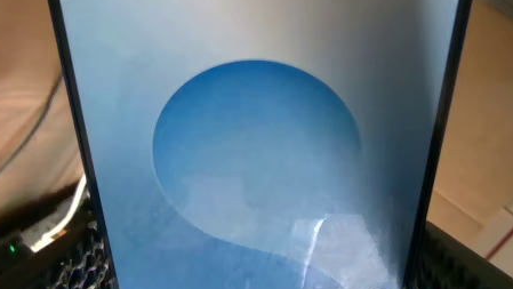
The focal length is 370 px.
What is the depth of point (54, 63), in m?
0.36
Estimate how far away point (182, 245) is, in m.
0.09
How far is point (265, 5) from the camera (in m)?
0.07
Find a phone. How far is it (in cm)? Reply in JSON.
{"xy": [259, 22], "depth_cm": 6.9}
